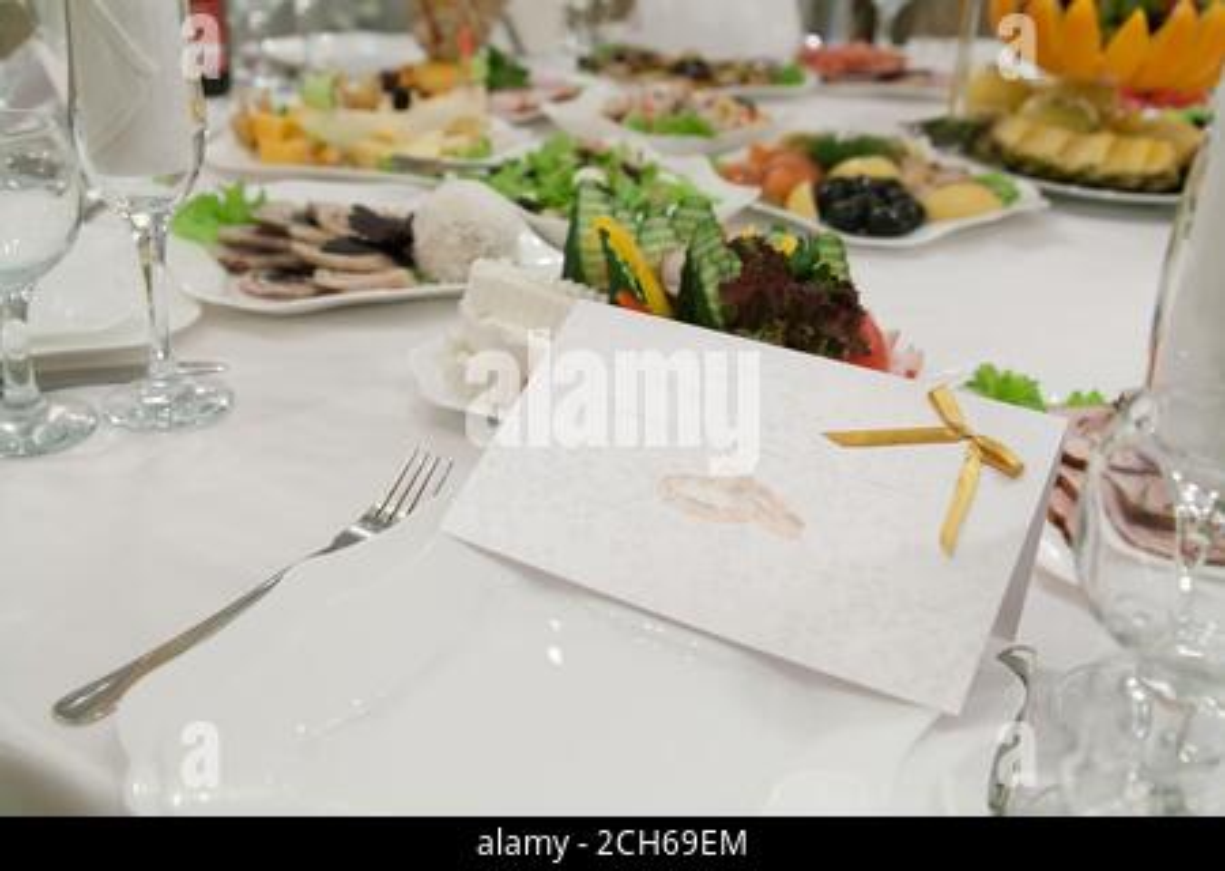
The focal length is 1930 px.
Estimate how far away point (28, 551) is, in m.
0.710
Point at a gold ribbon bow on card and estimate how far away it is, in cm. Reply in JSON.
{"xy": [948, 436], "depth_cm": 63.7}
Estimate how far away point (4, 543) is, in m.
0.715
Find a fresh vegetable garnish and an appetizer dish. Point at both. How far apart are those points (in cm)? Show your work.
Fresh vegetable garnish: at (725, 278), depth ≈ 76.1 cm
Appetizer dish: at (349, 240), depth ≈ 99.2 cm
Difference in the image plane ≈ 18.4 cm
Depth difference = 99.2 − 76.1 = 23.1 cm
Distance = √(difference in the image plane² + depth difference²) = √(18.4² + 23.1²) = 29.5 cm
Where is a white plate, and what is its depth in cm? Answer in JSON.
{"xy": [494, 703], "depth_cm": 59.2}
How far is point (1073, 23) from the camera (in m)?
1.230
